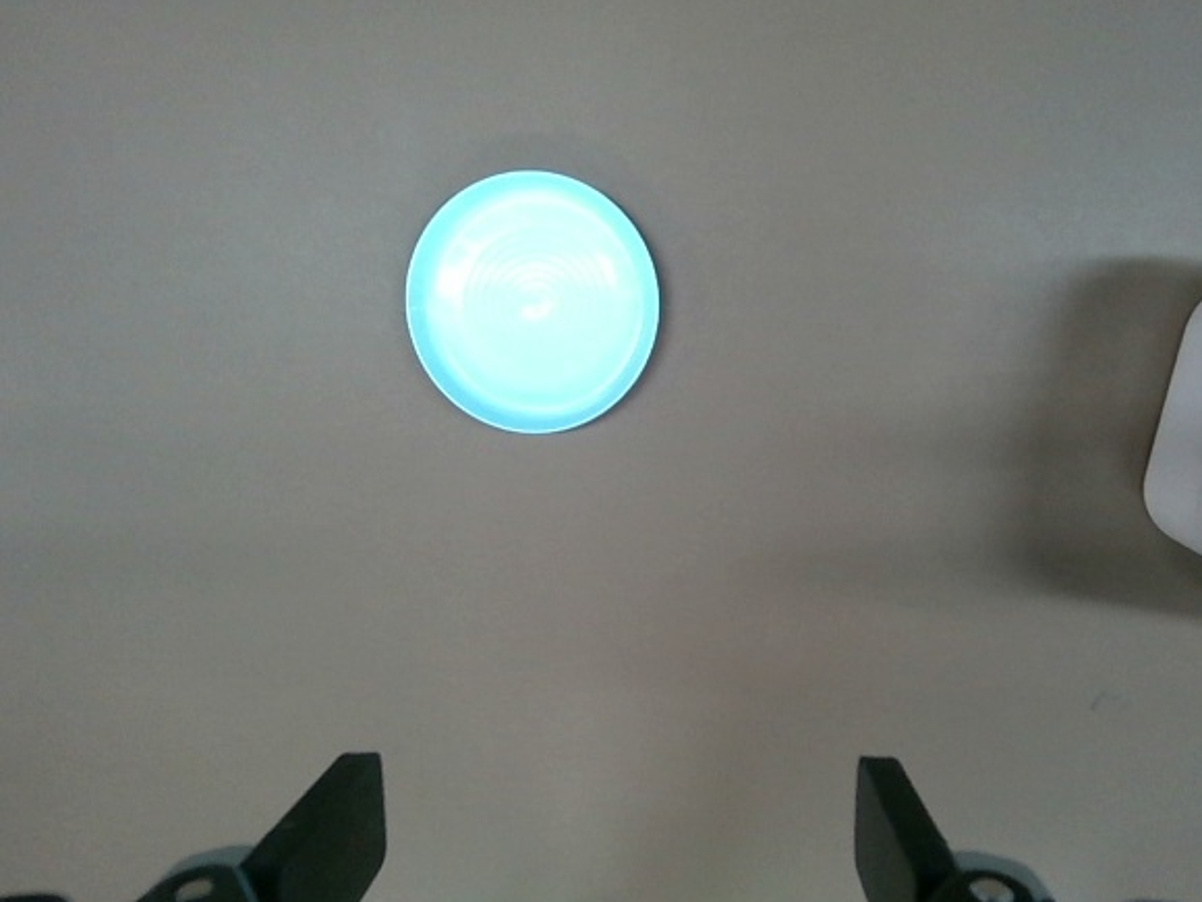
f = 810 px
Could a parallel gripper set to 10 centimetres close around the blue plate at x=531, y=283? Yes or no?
No.
